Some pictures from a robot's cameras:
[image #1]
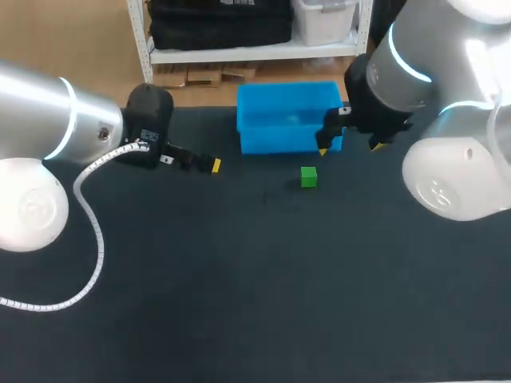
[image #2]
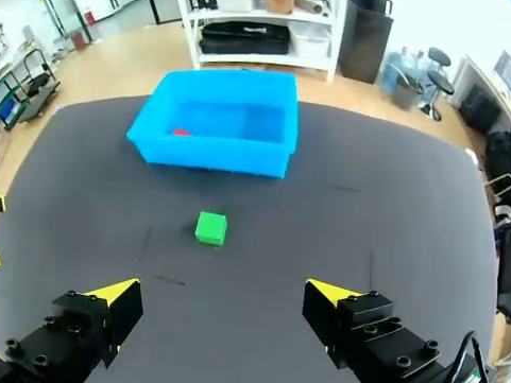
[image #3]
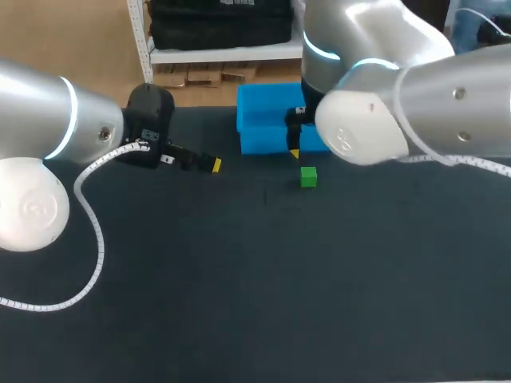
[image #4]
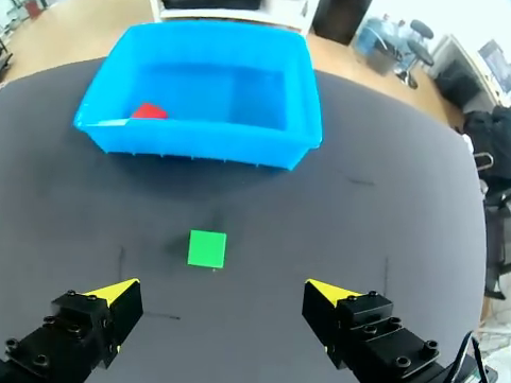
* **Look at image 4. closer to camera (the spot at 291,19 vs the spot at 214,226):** the spot at 214,226
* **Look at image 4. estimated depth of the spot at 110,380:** 141 millimetres
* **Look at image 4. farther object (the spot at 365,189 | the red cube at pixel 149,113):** the spot at 365,189
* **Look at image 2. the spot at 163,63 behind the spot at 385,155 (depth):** 1440 millimetres
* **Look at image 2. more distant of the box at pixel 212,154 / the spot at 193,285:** the box at pixel 212,154
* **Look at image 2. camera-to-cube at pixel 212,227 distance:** 254 millimetres
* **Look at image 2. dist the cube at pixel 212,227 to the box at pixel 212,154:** 97 millimetres
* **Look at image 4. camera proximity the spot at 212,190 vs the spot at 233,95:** the spot at 212,190
